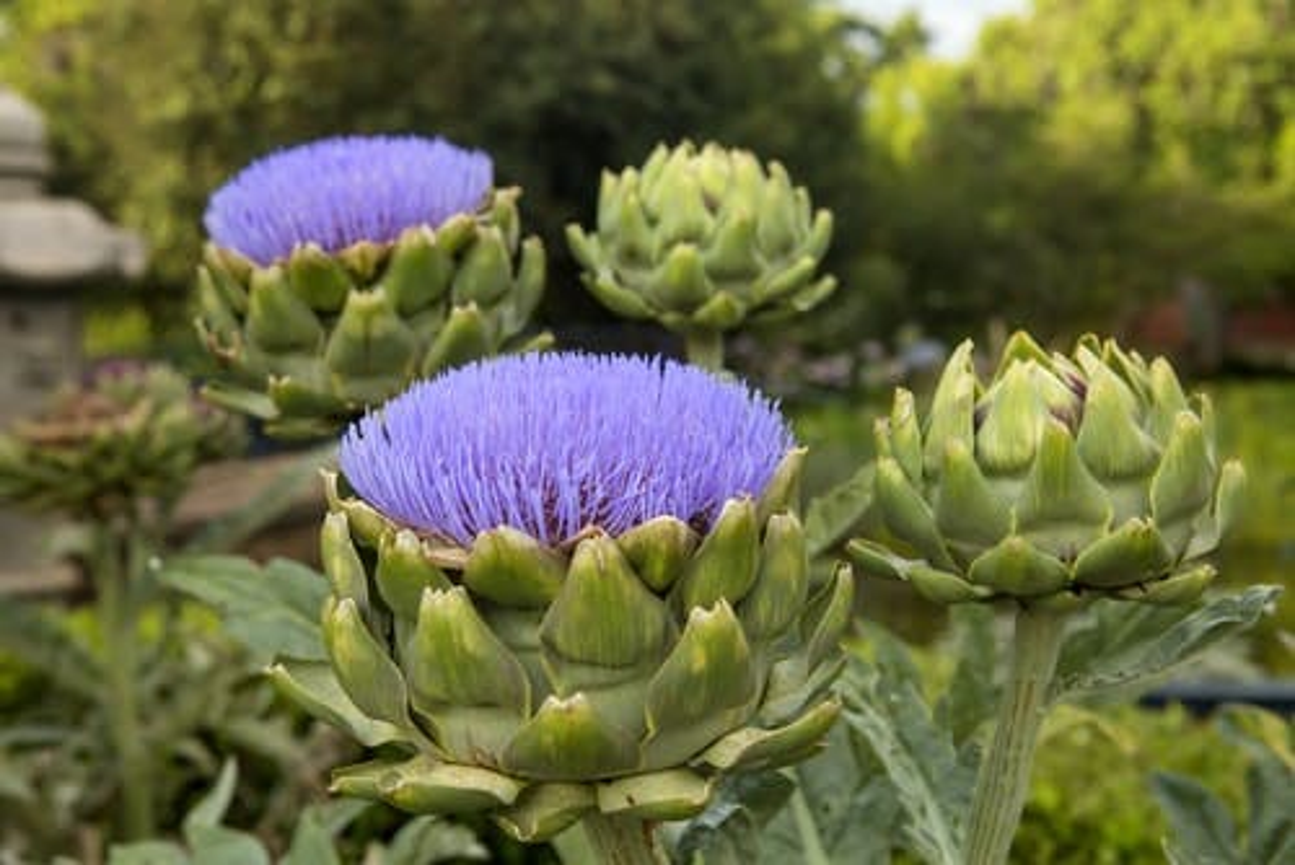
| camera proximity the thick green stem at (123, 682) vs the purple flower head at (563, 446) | the purple flower head |
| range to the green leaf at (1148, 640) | 783mm |
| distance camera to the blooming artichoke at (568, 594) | 613mm |
